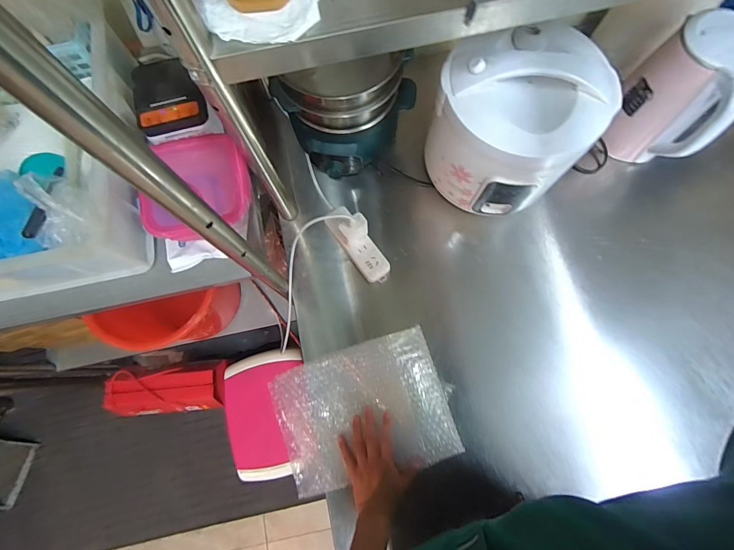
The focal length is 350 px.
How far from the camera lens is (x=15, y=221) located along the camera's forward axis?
447 mm

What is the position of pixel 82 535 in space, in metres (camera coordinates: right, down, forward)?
(-1.154, 1.059, 1.435)

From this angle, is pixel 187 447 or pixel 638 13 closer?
pixel 638 13

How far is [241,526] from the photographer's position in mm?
1359

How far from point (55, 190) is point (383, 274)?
0.501 m

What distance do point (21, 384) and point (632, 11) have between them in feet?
5.823

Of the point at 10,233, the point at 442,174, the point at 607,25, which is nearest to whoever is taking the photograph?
the point at 10,233

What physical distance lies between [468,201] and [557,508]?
52.1 centimetres

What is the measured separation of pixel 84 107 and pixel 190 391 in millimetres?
1065

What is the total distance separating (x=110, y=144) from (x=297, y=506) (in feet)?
4.926

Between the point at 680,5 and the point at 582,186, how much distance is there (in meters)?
0.382

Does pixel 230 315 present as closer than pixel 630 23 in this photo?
No

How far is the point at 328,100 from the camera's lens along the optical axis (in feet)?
1.982

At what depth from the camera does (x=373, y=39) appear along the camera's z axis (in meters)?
0.830

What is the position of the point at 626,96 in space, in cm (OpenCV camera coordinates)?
(48.8, -33.5, 66.2)

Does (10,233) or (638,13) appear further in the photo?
(638,13)

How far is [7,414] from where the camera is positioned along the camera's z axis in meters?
1.491

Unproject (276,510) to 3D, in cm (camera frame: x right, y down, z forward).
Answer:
(-34.5, 89.6, 134.4)

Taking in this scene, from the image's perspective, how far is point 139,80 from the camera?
56.3 cm

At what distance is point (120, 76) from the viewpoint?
1.874ft

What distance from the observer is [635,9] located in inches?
27.47

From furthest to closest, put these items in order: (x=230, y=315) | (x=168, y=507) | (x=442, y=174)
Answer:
(x=168, y=507), (x=230, y=315), (x=442, y=174)

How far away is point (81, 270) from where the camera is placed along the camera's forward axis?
20.10 inches
